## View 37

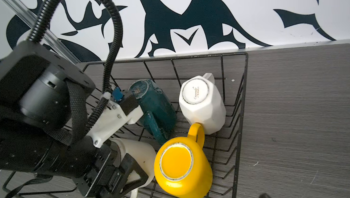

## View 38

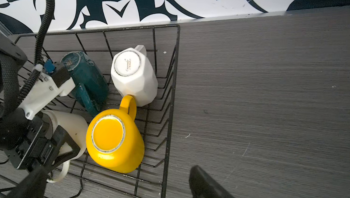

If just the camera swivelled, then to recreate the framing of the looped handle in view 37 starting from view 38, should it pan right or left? Left.
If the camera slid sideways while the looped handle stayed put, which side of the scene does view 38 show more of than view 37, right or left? Right.
